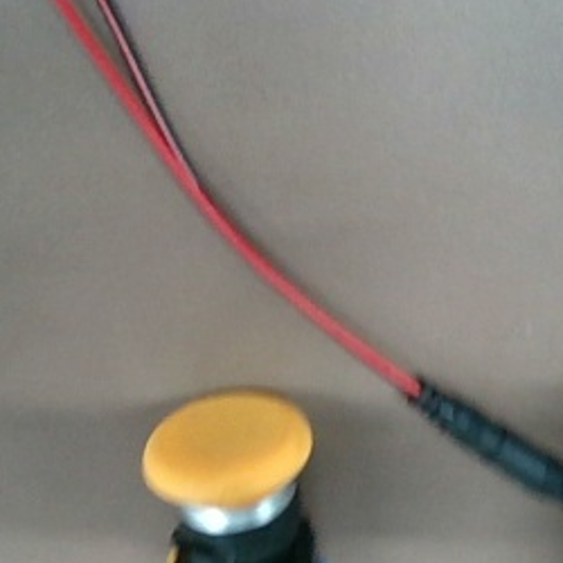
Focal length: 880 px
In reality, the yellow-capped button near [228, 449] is four centimetres wide.
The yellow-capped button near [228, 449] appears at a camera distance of twenty centimetres.
